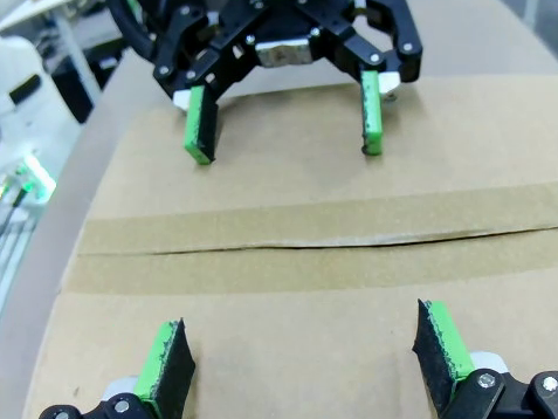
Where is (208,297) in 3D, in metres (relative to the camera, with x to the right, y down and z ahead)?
(-0.029, 0.037, 0.175)

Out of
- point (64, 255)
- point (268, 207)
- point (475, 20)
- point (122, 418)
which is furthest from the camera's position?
point (475, 20)

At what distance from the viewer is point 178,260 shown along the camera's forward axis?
0.628 feet

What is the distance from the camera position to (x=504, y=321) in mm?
140

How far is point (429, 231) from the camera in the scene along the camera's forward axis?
17.7 centimetres

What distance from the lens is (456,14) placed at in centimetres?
53.7

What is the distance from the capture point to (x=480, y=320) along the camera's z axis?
145 mm

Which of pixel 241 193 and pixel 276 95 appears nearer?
pixel 241 193

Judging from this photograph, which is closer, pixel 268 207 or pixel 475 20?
pixel 268 207

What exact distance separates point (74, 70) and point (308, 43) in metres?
1.74

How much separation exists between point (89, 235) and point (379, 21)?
0.20 meters

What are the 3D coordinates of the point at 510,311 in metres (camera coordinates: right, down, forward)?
(0.089, 0.039, 0.144)

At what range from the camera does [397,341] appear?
0.485 feet

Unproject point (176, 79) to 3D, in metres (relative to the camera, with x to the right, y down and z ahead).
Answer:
(-0.059, -0.075, 0.233)

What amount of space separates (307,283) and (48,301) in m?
0.26

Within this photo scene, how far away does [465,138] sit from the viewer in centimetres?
20.8

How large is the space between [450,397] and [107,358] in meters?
0.14

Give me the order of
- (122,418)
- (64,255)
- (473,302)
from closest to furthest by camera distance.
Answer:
(122,418) < (473,302) < (64,255)

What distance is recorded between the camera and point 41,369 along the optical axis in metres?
0.16

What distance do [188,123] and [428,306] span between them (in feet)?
0.50

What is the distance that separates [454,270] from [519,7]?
288.8 centimetres

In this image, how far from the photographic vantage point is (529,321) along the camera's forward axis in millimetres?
135
